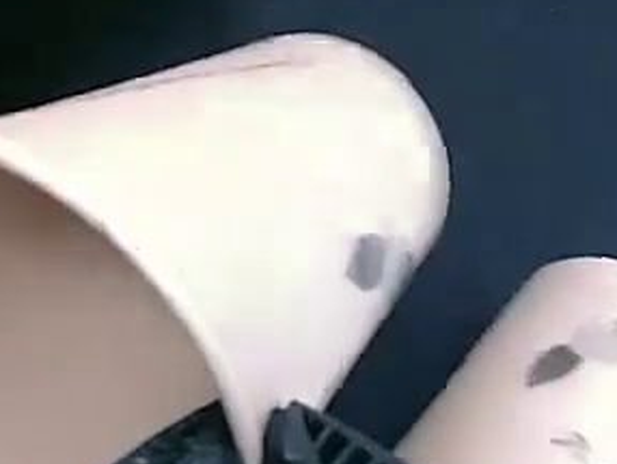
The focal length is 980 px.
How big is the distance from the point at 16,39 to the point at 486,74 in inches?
4.72

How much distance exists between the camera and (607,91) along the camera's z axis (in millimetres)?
280

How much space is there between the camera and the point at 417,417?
0.235 m

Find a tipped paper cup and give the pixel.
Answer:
[147,212]

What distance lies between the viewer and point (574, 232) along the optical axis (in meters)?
0.268

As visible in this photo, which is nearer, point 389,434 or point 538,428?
point 538,428

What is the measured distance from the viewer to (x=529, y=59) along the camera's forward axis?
26.3 centimetres

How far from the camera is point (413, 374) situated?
0.773ft

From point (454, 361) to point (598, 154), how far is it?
77 mm

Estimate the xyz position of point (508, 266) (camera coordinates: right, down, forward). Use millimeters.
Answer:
(52, 9, 253)

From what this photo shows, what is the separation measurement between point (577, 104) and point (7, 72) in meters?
0.156

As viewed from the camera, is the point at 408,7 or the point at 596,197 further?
the point at 596,197

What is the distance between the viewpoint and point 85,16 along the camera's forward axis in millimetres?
197

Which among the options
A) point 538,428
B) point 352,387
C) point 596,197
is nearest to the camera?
point 538,428

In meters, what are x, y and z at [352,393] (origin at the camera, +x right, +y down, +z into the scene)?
(0.010, 0.038, 0.226)

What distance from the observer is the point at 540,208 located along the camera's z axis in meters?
0.261

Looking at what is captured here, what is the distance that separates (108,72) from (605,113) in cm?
14.7

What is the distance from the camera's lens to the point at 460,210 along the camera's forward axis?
0.245m
